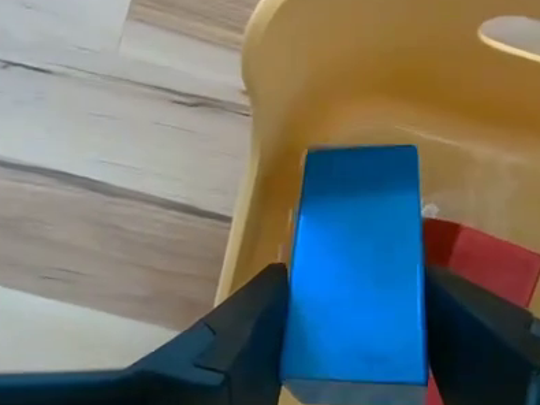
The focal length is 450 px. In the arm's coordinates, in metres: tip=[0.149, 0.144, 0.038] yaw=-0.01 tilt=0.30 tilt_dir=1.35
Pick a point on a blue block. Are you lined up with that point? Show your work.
Blue block: pixel (356, 279)
Spot straight below the gripper: (358, 280)
Error right in the picture: about -0.003 m
Error up in the picture: about 0.004 m
Picture right, in the arm's axes = (cos(yaw), sin(yaw)) = (cos(-0.01), sin(-0.01)) = (1.000, -0.010)
Picture up, in the arm's axes = (-sin(yaw), cos(yaw)) = (0.010, 1.000)
Move = error right * picture right + error up * picture up = -0.003 * (1.000, -0.010) + 0.004 * (0.010, 1.000) = (-0.003, 0.004) m
Goal = tip + move = (0.149, 0.144) + (-0.003, 0.004) = (0.146, 0.148) m
Length of the move = sqrt((-0.003)^2 + 0.004^2) = 0.005 m
Lined up (within 0.02 m)? 0.005 < 0.02, so yes
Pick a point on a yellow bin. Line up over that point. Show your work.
Yellow bin: pixel (527, 137)
Spot straight below the gripper: (358, 280)
Error right in the picture: about 0.065 m
Error up in the picture: about 0.039 m
Picture right, in the arm's axes = (cos(yaw), sin(yaw)) = (cos(-0.01), sin(-0.01)) = (1.000, -0.010)
Picture up, in the arm's axes = (-sin(yaw), cos(yaw)) = (0.010, 1.000)
Move = error right * picture right + error up * picture up = 0.065 * (1.000, -0.010) + 0.039 * (0.010, 1.000) = (0.065, 0.038) m
Goal = tip + move = (0.149, 0.144) + (0.065, 0.038) = (0.214, 0.182) m
Length of the move = sqrt(0.065^2 + 0.038^2) = 0.075 m
Already lined up (within 0.02 m)? 0.075 >= 0.02, so no
